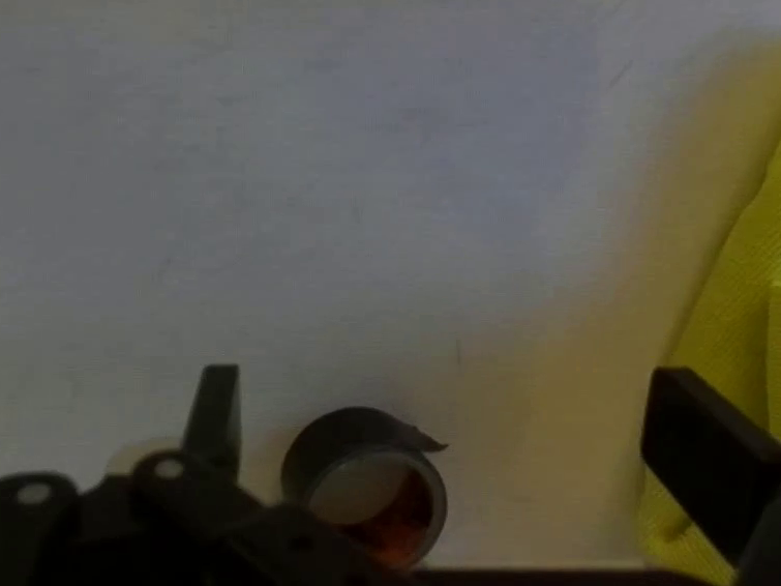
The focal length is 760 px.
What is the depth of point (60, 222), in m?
0.215
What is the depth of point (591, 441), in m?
0.273
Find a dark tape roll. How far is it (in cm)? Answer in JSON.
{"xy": [356, 438], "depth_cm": 23.9}
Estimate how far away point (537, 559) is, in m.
0.282
